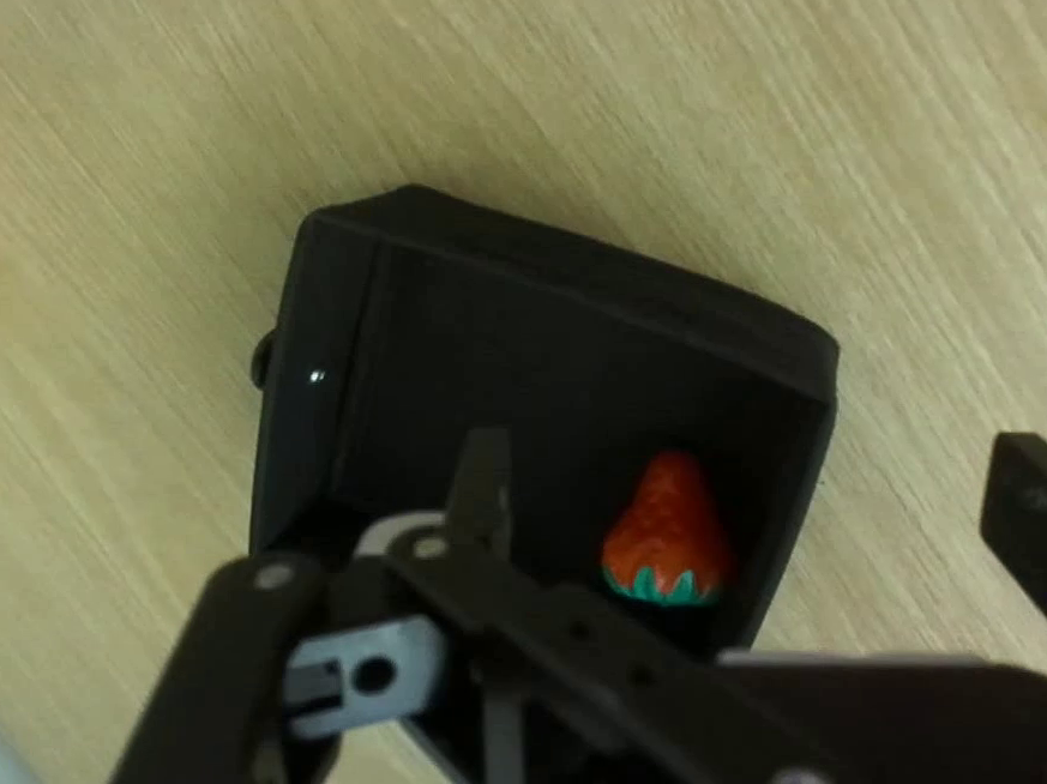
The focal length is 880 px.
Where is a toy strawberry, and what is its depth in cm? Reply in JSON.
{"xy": [667, 529], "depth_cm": 30.2}
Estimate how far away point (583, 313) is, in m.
0.32
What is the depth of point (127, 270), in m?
0.37
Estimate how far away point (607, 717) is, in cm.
8.0
